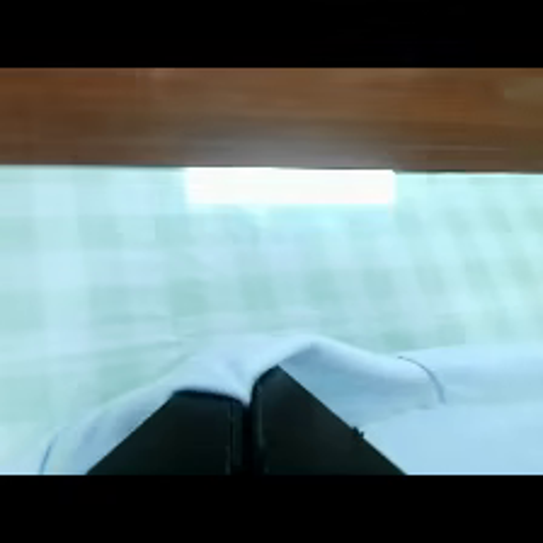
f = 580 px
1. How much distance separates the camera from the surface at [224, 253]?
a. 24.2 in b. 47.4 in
a
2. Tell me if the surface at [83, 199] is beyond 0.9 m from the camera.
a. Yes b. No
b
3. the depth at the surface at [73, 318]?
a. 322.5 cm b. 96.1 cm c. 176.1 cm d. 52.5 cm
d
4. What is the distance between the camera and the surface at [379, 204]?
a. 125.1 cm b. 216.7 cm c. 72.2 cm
c
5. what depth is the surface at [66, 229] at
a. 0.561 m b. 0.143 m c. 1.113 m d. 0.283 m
a
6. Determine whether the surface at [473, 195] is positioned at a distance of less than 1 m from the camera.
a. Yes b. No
a
